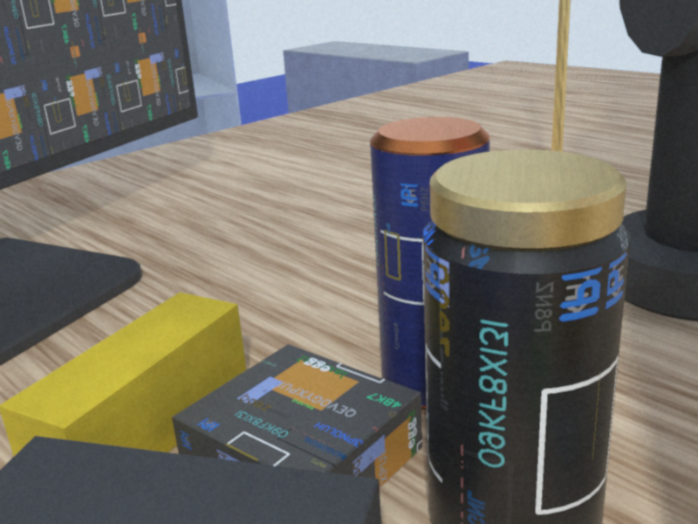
How far is the point at (99, 24) from where the picture was taken? Roughly is fine. Around 0.56 m.
For this image, determine the depth of the box @ (305, 418). Roughly is fine. Around 0.31 m.
If I'm looking through this camera, how far away is the jar @ (523, 335)? Roughly is fine. Around 0.22 m.
